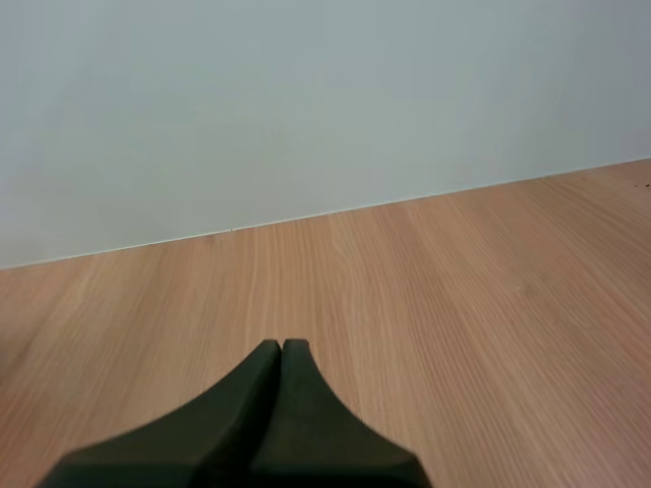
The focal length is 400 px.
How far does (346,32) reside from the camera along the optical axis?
33.8cm

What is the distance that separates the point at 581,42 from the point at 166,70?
378 millimetres

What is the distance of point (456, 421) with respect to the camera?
0.740ft

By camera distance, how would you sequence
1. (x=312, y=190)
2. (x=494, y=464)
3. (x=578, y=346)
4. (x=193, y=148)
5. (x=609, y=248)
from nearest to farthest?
(x=494, y=464) → (x=578, y=346) → (x=609, y=248) → (x=193, y=148) → (x=312, y=190)

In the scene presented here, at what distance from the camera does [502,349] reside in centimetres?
26.1

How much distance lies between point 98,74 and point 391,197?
301 millimetres

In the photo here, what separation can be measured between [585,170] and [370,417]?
380 millimetres

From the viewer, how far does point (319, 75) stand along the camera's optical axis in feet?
1.17

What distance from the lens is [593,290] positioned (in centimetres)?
29.1

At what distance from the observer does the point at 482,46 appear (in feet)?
1.17

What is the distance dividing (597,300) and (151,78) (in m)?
0.40

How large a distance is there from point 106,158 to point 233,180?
12.2cm

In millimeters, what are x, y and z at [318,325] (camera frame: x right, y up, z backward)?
(-7, -60, -303)

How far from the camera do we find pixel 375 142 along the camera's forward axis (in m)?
0.40

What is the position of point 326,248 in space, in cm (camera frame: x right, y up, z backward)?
(-0.2, 0.0, -38.4)

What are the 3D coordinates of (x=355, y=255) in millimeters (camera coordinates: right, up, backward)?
(26, -7, -368)

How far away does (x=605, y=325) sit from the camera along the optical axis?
26.4cm

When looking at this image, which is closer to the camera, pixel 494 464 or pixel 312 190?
pixel 494 464

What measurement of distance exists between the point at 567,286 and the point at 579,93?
0.22 meters

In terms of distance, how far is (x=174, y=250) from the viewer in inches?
16.61

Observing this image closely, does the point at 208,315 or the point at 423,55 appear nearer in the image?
the point at 208,315

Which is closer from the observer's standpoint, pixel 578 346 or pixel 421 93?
pixel 578 346

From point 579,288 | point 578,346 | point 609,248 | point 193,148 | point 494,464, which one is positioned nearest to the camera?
point 494,464
